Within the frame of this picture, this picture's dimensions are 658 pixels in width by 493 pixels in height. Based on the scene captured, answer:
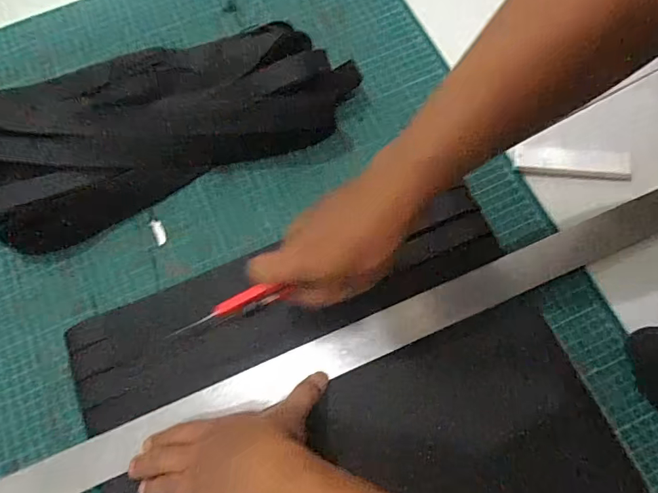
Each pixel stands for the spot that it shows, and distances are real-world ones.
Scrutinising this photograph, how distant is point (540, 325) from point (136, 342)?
370 mm

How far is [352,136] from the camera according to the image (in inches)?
19.52

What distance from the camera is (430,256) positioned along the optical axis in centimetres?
42.8

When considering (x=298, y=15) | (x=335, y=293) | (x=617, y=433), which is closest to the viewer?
(x=335, y=293)

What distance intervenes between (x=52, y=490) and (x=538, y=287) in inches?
18.31

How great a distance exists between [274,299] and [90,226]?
0.239 metres

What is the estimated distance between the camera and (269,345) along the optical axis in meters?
0.416

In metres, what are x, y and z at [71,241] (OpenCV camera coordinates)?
(-0.264, -0.004, 0.470)

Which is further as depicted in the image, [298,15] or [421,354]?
[298,15]

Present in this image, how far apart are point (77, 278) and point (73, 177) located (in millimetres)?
105

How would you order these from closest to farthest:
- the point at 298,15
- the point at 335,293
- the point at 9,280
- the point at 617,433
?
the point at 335,293 → the point at 617,433 → the point at 9,280 → the point at 298,15

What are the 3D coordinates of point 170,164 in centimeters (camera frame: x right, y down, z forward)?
(-16.5, -8.6, 47.9)

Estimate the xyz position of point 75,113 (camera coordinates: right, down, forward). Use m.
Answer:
(-0.262, -0.137, 0.476)

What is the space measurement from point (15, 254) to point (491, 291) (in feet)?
1.552

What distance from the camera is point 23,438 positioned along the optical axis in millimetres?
406

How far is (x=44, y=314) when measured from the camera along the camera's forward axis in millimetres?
444

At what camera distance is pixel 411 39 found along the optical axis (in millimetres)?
533

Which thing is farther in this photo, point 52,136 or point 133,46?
point 133,46

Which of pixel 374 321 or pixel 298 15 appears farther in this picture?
pixel 298 15

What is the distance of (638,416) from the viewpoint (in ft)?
1.303

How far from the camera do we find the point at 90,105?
0.477 metres

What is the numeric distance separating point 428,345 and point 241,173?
0.259m

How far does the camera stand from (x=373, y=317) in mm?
422
